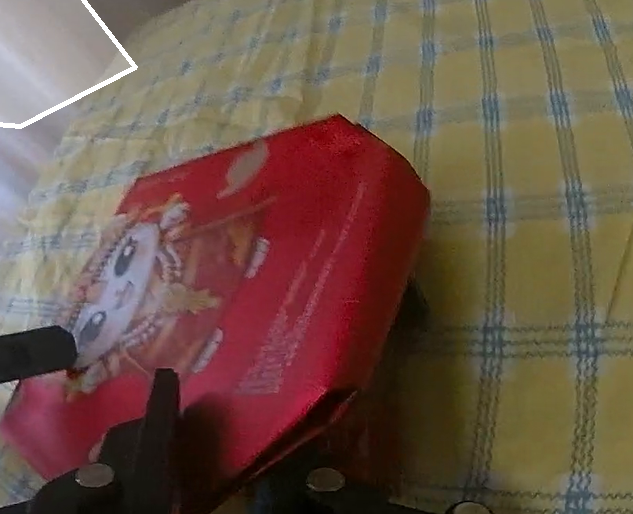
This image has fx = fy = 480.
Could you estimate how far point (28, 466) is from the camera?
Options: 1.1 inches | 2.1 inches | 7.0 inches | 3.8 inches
7.0 inches
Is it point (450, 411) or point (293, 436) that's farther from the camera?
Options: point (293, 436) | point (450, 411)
point (450, 411)
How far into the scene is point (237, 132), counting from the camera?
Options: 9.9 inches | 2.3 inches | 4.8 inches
9.9 inches
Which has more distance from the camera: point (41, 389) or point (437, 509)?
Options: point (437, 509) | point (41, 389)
point (41, 389)
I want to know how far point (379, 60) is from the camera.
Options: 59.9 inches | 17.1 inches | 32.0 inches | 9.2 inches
9.2 inches
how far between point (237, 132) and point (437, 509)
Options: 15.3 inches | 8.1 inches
8.1 inches
